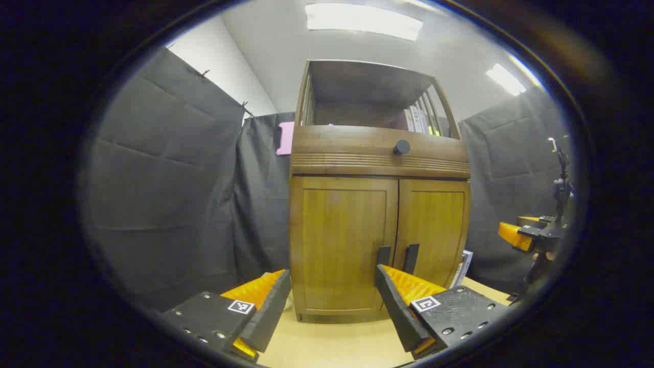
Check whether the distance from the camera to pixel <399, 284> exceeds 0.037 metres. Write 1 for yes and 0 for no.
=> 1
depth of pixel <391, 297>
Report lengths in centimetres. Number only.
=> 7.9
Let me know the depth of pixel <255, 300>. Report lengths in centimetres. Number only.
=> 7.2
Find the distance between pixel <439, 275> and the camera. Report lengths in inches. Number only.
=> 10.1
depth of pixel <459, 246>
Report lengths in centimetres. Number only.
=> 26.3
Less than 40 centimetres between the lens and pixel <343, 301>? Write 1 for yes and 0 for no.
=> 1
